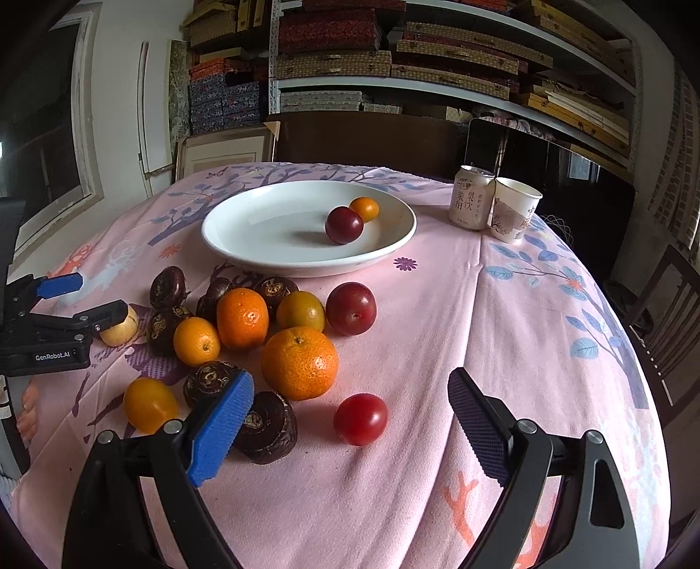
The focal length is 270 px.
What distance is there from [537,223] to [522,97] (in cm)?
90.4

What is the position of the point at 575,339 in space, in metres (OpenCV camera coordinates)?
(0.215, 0.039, 0.191)

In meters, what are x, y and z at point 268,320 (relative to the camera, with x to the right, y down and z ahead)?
(-0.059, 0.015, 0.183)

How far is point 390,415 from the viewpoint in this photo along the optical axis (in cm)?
15.4

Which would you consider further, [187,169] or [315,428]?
[187,169]

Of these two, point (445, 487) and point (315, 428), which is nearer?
point (445, 487)

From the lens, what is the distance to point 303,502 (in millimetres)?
109

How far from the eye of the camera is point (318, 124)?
105.0 cm

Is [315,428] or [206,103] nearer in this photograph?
[315,428]

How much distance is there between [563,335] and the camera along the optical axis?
0.197 meters

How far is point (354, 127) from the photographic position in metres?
1.030

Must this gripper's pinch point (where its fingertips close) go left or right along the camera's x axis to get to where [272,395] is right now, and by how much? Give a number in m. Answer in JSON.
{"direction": "left", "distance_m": 0.046}

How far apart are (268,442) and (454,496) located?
10.5cm

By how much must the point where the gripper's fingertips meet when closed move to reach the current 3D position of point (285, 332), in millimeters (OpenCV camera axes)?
(-41, -16, 27)

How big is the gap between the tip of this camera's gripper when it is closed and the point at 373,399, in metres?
0.023

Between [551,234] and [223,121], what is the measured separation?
1603 mm

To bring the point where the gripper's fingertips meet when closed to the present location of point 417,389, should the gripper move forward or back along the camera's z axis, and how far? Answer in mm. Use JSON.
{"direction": "forward", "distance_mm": 40}

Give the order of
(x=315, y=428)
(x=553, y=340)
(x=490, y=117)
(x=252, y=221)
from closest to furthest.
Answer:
(x=315, y=428) < (x=553, y=340) < (x=252, y=221) < (x=490, y=117)

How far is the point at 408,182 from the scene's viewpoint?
52.3 centimetres

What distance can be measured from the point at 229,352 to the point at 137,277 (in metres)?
0.195

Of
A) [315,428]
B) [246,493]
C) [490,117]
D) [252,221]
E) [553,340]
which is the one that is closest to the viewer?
[246,493]

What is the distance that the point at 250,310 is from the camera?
171mm

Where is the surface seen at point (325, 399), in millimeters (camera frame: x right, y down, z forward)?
(-17, 64, 164)

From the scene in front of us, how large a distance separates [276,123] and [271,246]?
1.098 meters

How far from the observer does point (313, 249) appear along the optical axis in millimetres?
290

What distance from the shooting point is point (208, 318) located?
18.4 centimetres

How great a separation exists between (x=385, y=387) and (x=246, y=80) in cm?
169.3
